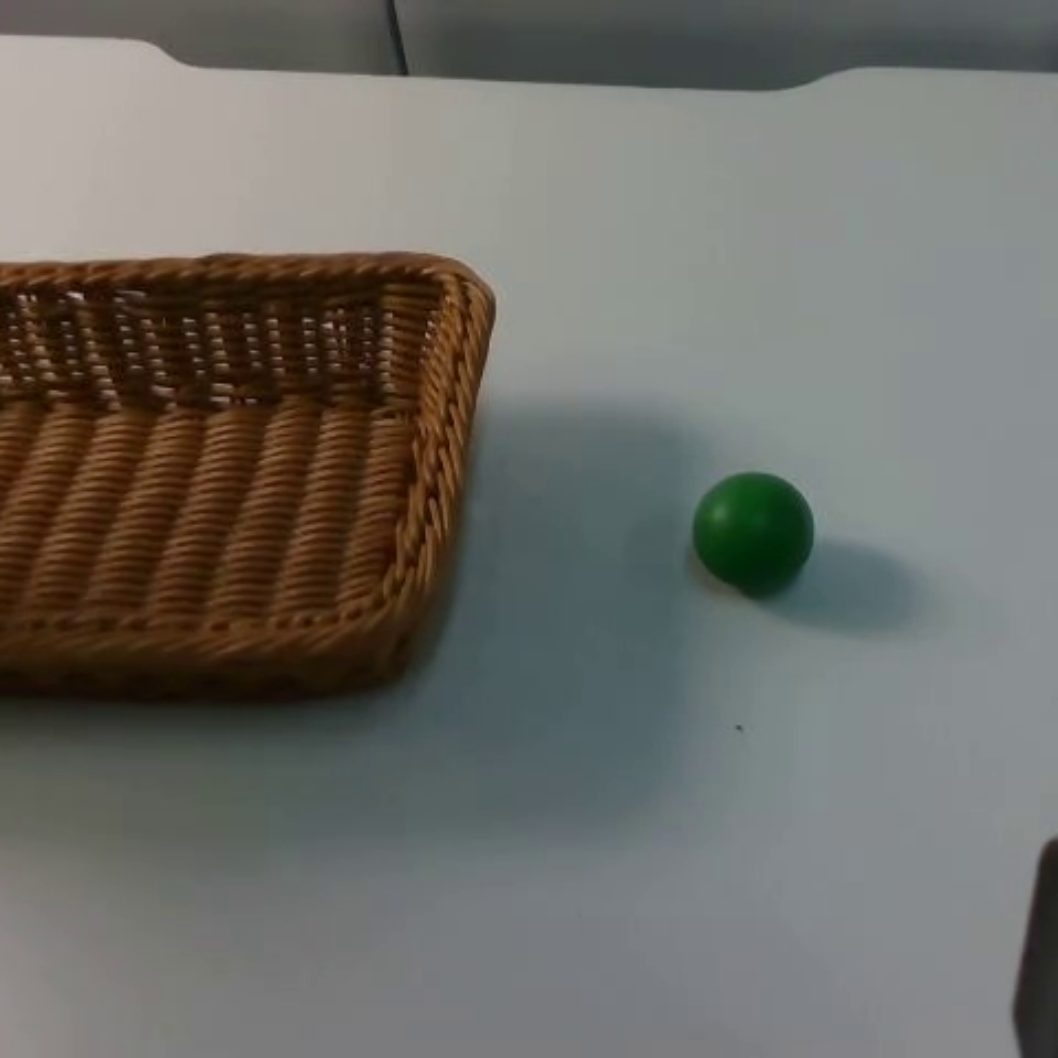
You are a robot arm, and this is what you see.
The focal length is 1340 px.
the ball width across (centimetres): 4.4
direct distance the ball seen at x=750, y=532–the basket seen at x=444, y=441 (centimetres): 11.8
